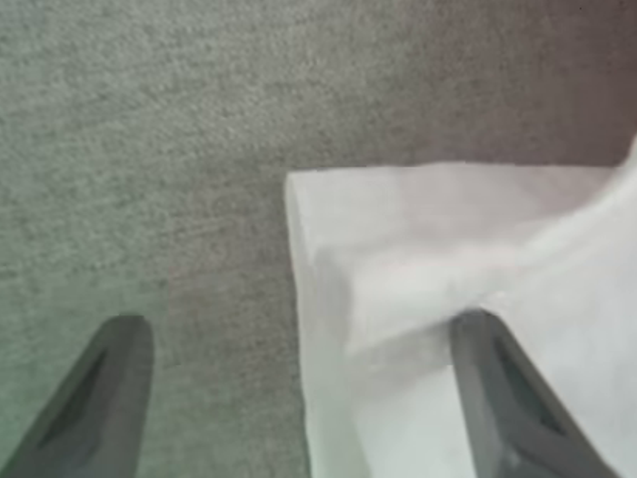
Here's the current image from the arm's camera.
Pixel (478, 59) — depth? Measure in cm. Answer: 13.5cm
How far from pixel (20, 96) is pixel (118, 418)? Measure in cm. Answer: 5.2cm
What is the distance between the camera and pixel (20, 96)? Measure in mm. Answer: 111mm
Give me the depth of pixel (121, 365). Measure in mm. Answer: 93mm
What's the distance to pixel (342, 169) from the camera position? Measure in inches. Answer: 5.0in
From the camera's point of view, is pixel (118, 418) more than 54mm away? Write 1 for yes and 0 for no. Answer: 1
